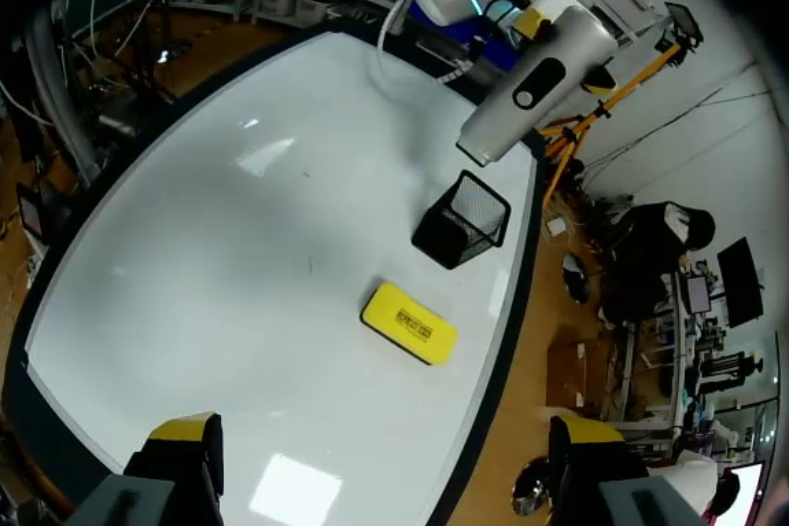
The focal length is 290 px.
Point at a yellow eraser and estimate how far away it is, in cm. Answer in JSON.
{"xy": [393, 312], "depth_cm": 31.7}
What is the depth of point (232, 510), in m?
0.216
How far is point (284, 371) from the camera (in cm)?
28.1
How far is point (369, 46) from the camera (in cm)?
48.6
